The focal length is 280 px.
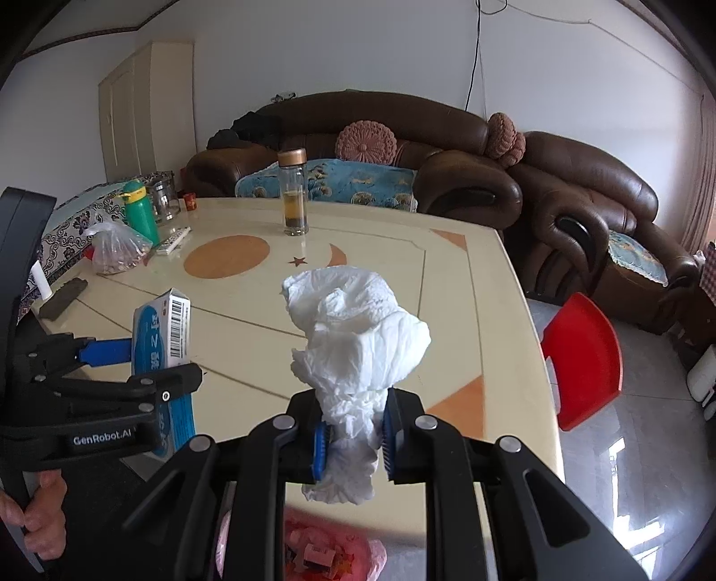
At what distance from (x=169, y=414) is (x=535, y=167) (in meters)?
1.968

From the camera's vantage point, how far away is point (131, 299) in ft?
1.418

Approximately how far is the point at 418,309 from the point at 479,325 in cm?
10.5

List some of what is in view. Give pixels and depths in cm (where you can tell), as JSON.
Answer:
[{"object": "box", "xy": [164, 339], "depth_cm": 13.9}, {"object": "pink-lined bin", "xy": [331, 554]}, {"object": "red stool", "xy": [581, 357], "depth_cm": 41.2}, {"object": "crumpled white tissue", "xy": [358, 335], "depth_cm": 8.6}]

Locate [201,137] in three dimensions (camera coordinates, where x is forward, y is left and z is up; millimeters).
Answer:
(2111, 1561, 1678)

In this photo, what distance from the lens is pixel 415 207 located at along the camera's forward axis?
112.6cm

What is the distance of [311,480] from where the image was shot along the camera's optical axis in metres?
0.065

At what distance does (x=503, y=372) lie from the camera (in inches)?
13.27

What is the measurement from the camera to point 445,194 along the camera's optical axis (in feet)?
3.561

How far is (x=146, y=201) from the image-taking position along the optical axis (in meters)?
0.544

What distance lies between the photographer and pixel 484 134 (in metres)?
1.351

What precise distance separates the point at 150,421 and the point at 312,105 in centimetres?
202.9

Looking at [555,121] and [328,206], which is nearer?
[328,206]

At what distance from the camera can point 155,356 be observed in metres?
0.138

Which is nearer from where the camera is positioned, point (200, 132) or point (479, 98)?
point (479, 98)

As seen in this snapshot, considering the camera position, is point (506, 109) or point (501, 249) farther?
point (506, 109)

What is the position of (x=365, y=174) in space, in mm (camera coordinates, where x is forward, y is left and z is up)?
(1288, -53, 648)

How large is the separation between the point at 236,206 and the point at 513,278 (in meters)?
0.850
